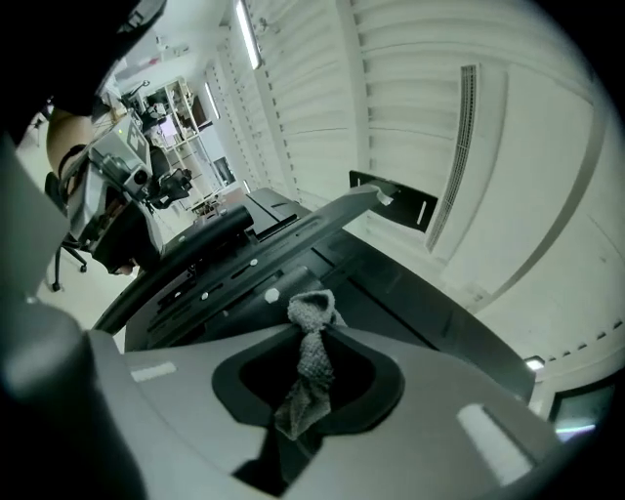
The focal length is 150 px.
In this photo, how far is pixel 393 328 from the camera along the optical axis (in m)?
0.201

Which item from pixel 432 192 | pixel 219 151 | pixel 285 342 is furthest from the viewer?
pixel 219 151

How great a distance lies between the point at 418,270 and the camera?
1674 millimetres

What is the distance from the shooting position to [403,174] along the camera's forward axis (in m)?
1.197

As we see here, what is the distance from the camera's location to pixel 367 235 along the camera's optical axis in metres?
2.154

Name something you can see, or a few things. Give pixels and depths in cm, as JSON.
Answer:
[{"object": "grey knitted cloth", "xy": [313, 312], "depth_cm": 9.8}]

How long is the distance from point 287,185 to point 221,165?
3.226 metres

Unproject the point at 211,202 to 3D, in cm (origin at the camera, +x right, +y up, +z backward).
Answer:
(-364.2, 171.1, -451.1)

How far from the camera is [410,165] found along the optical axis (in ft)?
3.577

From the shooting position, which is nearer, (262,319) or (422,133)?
(262,319)

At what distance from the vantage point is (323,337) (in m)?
0.091

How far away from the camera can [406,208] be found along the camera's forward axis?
1.100ft

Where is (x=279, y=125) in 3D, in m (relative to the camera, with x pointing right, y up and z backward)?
(-0.597, 2.215, -2.112)

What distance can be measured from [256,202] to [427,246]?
1420 mm

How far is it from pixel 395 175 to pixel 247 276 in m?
1.624

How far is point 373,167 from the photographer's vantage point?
1.418m

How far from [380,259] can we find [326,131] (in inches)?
77.39

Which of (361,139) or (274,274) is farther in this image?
(361,139)
